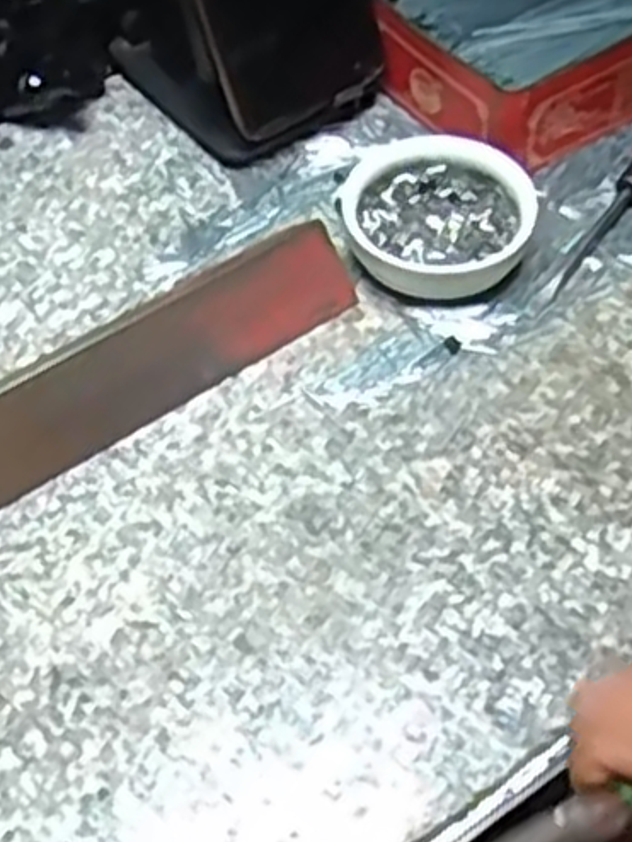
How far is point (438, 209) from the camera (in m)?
0.449
